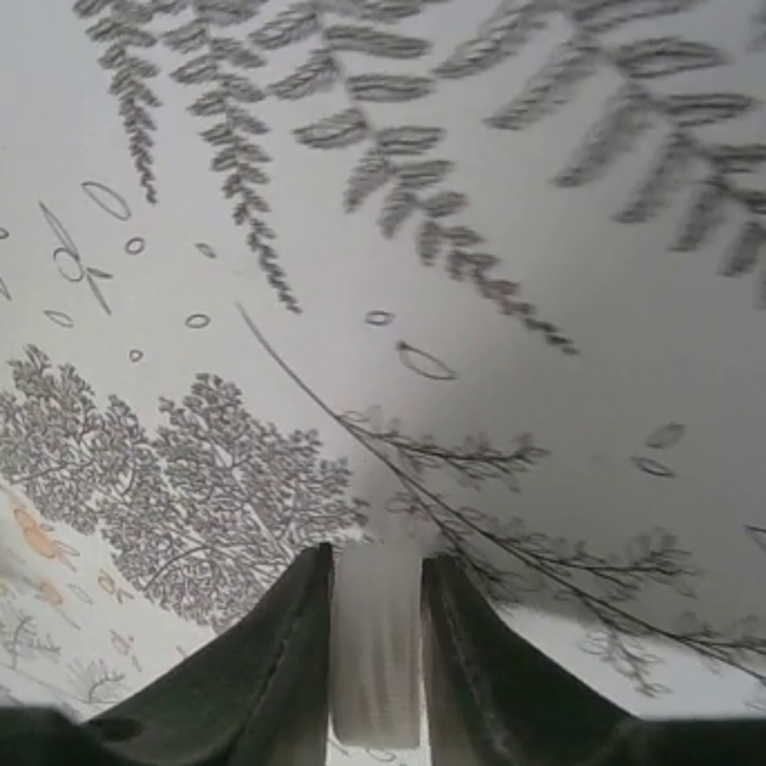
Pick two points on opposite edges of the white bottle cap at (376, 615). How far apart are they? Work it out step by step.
Physical size ≈ 3.5 cm
Edge pixels: (376, 543), (376, 749)
Size in pixels = 749 − 543 = 206 px
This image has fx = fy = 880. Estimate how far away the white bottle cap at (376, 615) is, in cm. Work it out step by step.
Depth = focal length × physical size ÷ size in pixels = 880 × 3.5 ÷ 206 = 15.0 cm
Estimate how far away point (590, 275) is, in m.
0.102
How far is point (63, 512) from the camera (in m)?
0.217
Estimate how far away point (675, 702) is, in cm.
13.7
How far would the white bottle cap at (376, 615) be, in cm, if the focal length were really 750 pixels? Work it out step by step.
Depth = focal length × physical size ÷ size in pixels = 750 × 3.5 ÷ 206 = 12.7 cm
